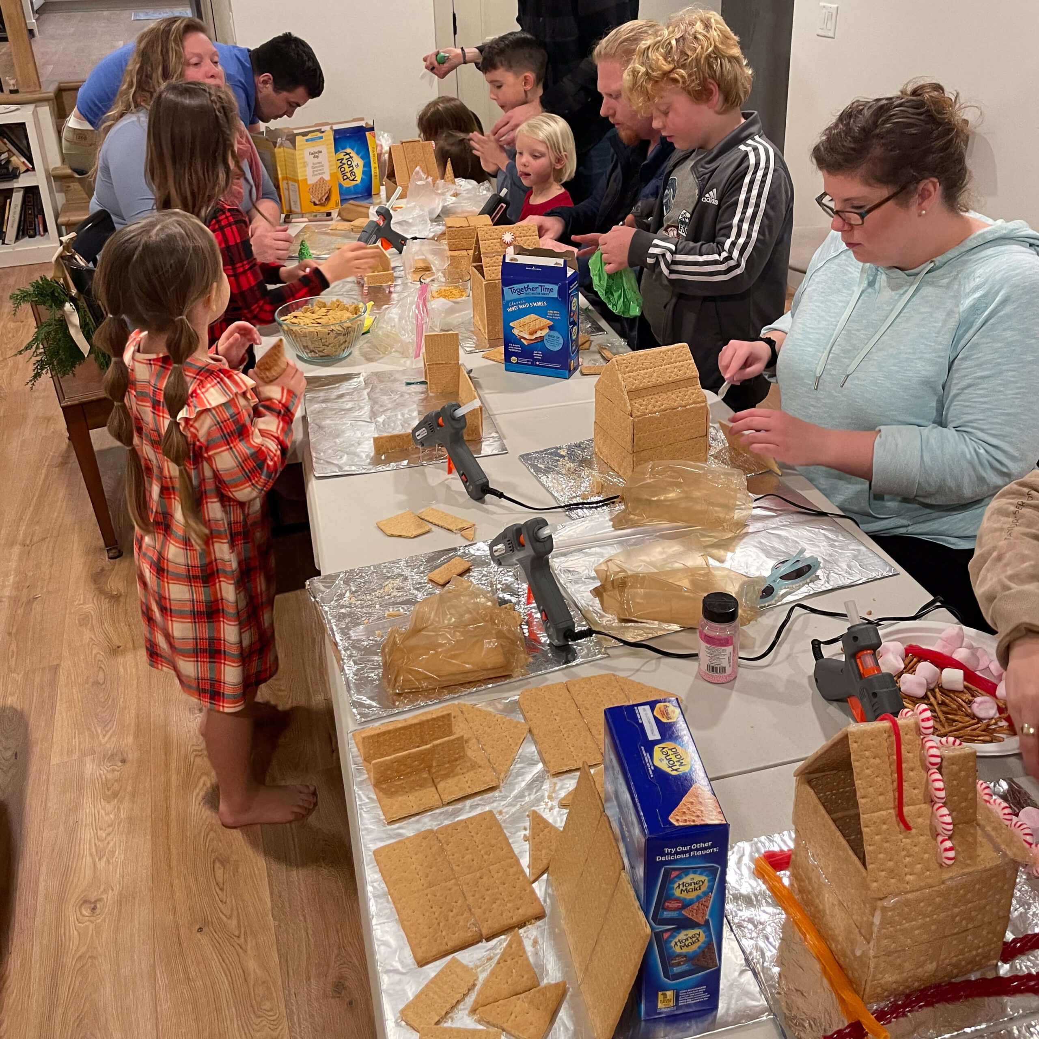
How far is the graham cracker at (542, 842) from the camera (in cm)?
111.9
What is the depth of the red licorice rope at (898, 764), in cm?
85.7
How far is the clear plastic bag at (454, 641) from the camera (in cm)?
138.0
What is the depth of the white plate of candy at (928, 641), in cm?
127.9
